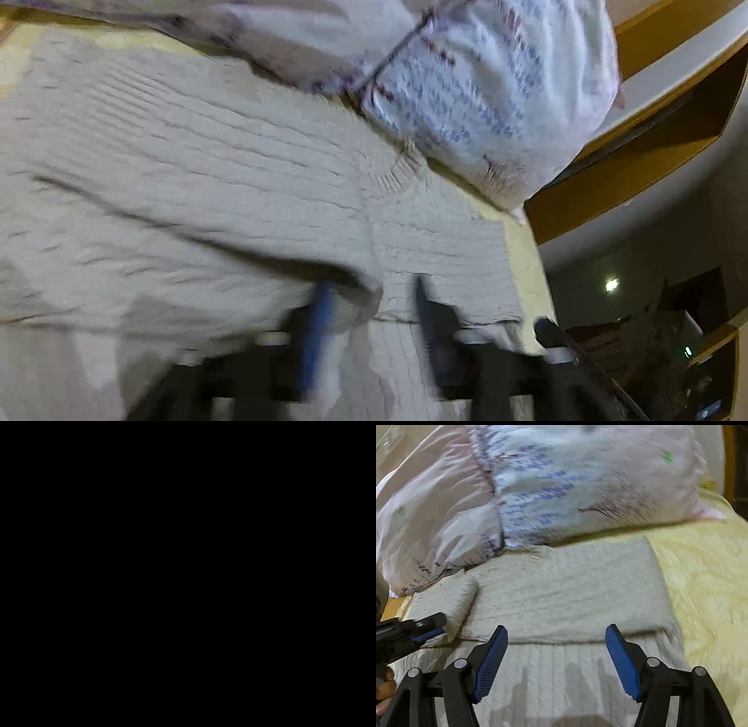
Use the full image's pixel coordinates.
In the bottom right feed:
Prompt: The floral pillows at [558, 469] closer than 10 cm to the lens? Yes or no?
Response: no

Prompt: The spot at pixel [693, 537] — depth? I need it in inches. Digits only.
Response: 9.3

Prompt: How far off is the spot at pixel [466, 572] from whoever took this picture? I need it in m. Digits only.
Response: 0.341

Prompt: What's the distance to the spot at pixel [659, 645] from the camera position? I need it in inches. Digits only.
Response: 5.5

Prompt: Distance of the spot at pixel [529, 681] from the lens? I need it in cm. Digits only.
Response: 15.4

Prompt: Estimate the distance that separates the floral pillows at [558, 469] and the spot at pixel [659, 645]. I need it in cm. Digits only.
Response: 25.9

